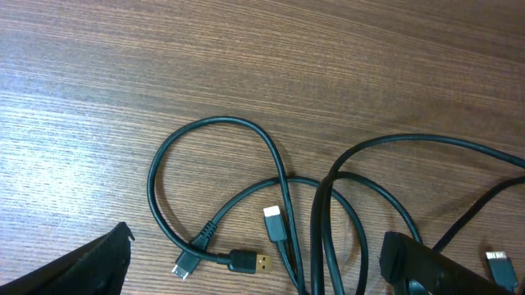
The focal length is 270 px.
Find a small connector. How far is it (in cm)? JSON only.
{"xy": [274, 221], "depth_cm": 20.5}
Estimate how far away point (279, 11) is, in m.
0.256
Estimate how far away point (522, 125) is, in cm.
25.3
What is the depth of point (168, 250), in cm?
20.1
